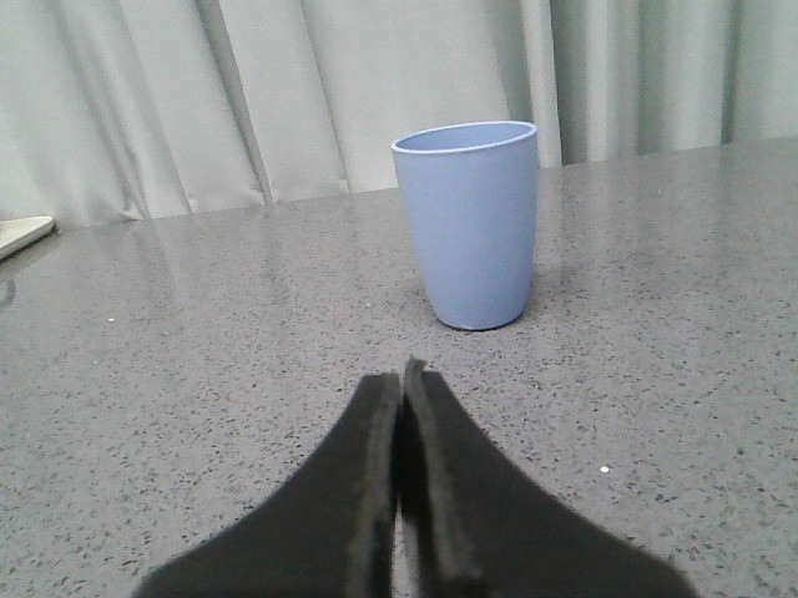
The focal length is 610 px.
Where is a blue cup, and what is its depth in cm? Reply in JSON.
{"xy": [466, 177], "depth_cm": 29.7}
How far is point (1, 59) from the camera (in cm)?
63.6
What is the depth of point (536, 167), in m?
0.318
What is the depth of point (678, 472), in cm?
22.2
